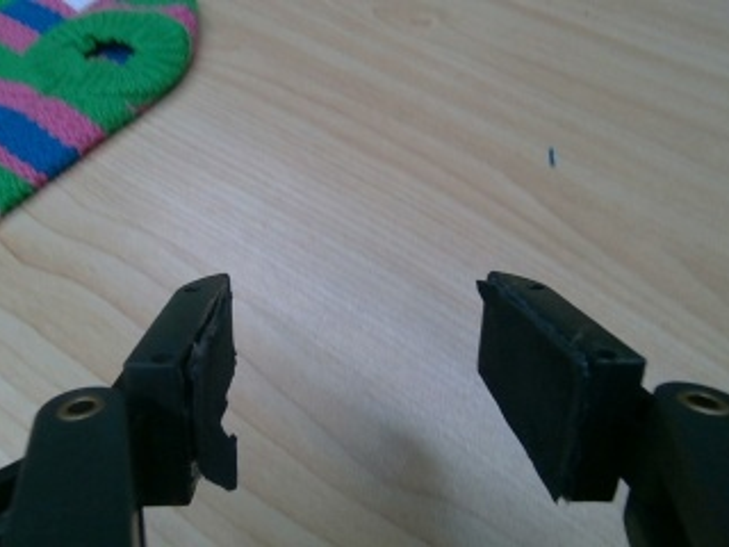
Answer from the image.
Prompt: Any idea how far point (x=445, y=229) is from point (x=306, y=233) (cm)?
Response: about 4.8cm

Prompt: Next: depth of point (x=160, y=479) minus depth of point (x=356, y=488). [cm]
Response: about -6.1cm

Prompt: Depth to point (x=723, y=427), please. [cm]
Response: about 6.5cm

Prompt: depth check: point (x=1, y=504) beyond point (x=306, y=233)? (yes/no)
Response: no

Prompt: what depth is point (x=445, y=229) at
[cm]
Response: about 17.3cm

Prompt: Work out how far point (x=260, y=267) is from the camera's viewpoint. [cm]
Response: about 16.0cm

